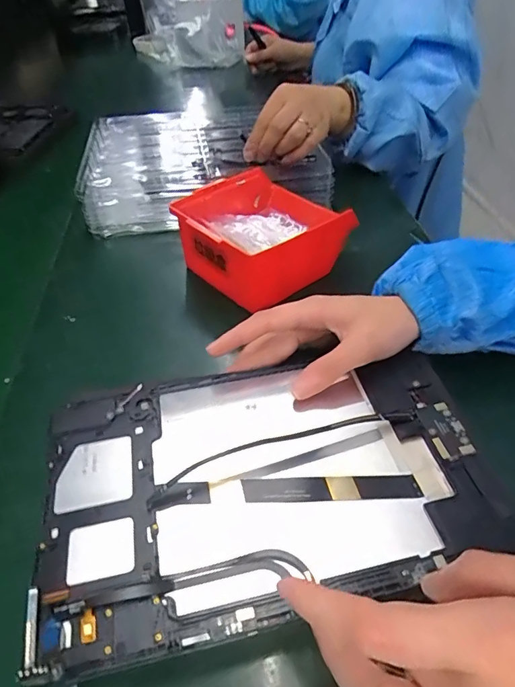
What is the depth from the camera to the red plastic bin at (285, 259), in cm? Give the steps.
Edges: (207, 283), (350, 209)
Real span across the view ≈ 16.1 cm
Span in pixels = √((350 - 207)² + (283 - 209)²) = 161 px
Focal length ≈ 450 px
Depth = focal length · real span / span in pixels = 450 · 16.1 / 161 = 45.0 cm
